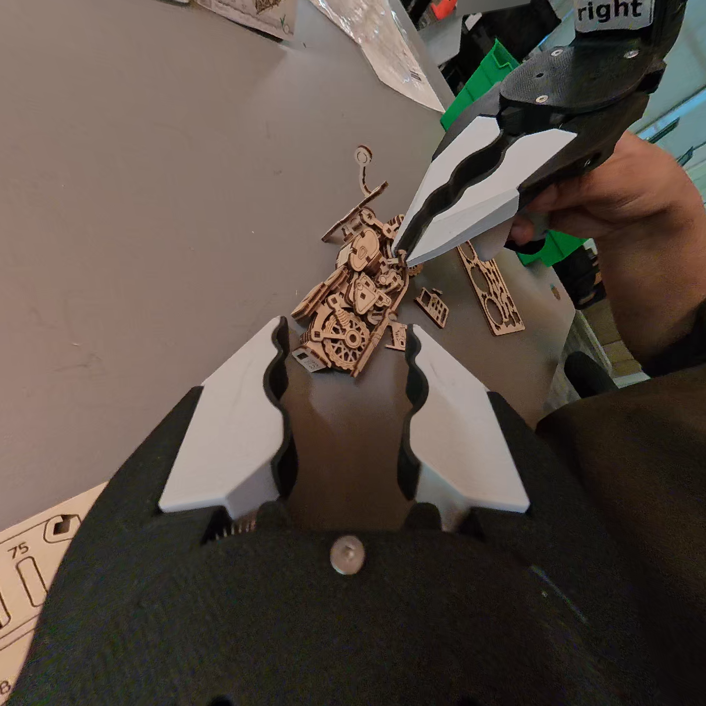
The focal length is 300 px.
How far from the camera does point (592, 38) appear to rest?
169mm

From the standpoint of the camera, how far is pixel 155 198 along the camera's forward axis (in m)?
0.145

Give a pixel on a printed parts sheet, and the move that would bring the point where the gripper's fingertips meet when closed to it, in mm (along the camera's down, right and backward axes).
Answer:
[30, 554], offset (72, -92, 69)

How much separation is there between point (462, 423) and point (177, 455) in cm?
7.3

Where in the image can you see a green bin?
(481, 84)

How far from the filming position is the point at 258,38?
0.242 metres

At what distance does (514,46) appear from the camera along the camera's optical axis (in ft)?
7.496

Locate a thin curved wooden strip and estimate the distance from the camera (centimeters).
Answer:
(372, 343), 17.4 centimeters

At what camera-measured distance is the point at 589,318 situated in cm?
366.4

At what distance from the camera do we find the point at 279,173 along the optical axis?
204mm

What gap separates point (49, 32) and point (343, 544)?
0.249m

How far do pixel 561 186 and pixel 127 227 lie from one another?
0.762ft

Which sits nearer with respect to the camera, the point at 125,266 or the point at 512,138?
the point at 125,266

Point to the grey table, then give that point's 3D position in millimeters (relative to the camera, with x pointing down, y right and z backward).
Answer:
[153,191], at (-79, -98, -145)

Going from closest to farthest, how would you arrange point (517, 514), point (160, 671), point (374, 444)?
point (160, 671) → point (517, 514) → point (374, 444)

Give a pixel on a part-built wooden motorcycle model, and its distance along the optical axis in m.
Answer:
(355,302), 0.163 m

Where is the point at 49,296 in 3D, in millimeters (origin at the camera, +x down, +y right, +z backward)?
(-21, -111, -108)

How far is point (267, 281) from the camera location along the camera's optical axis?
168mm

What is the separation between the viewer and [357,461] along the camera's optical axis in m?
0.164

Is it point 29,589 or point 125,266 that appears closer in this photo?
point 29,589

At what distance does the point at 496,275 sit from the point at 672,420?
23.7 cm

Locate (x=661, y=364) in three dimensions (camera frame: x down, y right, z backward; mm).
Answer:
(12, 300, -288)
